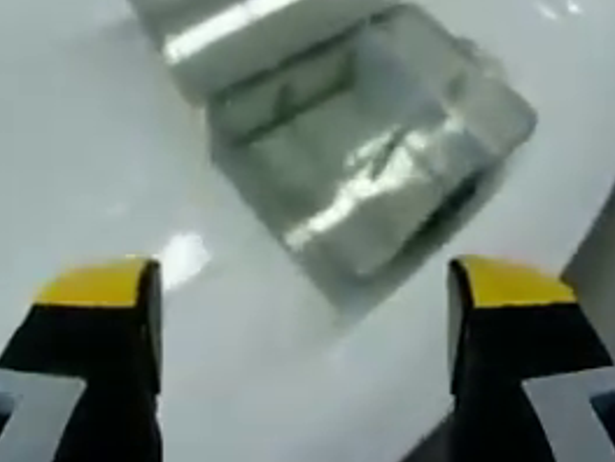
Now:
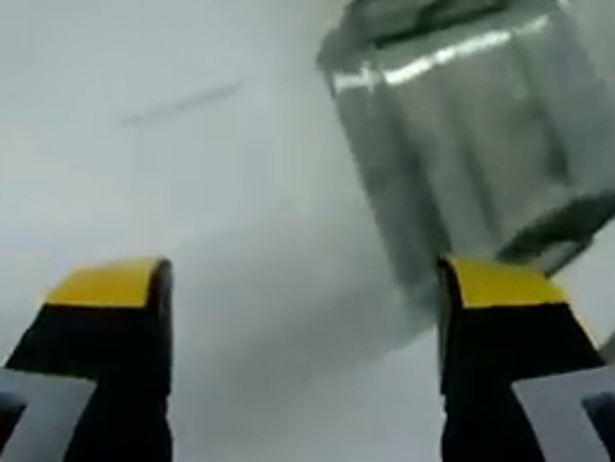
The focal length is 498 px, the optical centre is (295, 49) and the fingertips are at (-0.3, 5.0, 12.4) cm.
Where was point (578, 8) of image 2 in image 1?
[402, 59]
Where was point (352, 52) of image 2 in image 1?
[235, 148]
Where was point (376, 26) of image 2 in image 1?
[242, 123]
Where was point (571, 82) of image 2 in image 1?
[416, 114]
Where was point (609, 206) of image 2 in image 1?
[465, 190]
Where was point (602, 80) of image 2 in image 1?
[439, 103]
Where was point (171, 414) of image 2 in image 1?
[159, 415]
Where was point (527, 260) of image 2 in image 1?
[413, 250]
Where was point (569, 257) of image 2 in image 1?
[437, 237]
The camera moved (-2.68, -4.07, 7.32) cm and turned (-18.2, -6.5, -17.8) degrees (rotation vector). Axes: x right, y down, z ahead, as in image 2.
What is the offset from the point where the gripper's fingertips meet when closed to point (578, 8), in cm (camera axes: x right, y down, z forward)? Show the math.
In image 1: (402, 59)
Lens distortion: too large to triangulate
Depth ≈ 19.5 cm
Right of the camera ≈ 12.6 cm
Down from the camera ≈ -1.8 cm
From the fingertips = (right, down, depth) - fingertips = (12.6, -1.8, 19.5) - (-0.3, 5.0, 12.4) = (12.9, -6.8, 7.1) cm
Would closing now pinch that exact spot? no
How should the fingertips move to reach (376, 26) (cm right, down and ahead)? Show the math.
In image 1: (242, 123)
Lens distortion: small
With the camera's turn undone = (242, 123) rotated by (18.2, 6.5, 17.8) degrees = (303, -45)
Parallax in x = 303 - 376 = -73 px
Pixels from centre = 303 - 295 = 8 px
Depth = (focal length * move right - pixels from centre * move ahead) / parallax = (498 * (-2.68) - 8 * 7.32) / (-73) = (-1334.64 - 58.56) / (-73) = -1393.2 / (-73) = 19.1 cm
Right of the camera = (x - centre x) * depth / focal length = (376 - 295) * 19.1 / 498 = 3.1 cm
Down from the camera = (y - centre y) * depth / focal length = (26 - 49) * 19.1 / 498 = -0.9 cm
From the fingertips = (right, down, depth) - fingertips = (3.1, -0.9, 19.1) - (-0.3, 5.0, 12.4) = (3.4, -5.9, 6.7) cm
Would closing now pinch that exact spot? no
